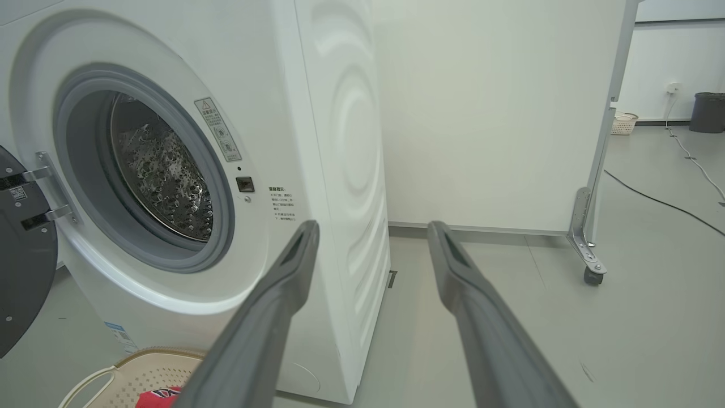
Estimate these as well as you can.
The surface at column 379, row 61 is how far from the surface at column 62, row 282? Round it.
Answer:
That's roughly 1.34 m.
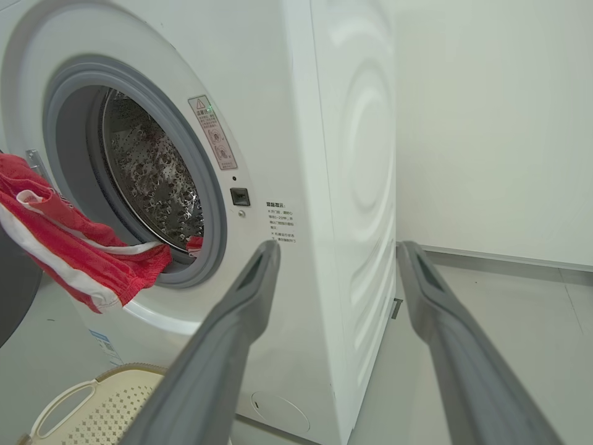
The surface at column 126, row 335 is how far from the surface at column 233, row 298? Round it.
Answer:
That's roughly 0.61 m.
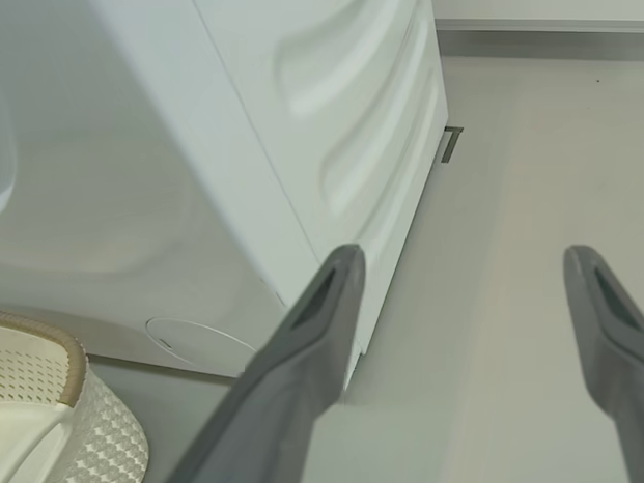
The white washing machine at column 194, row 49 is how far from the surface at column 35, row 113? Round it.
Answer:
That's roughly 0.09 m.
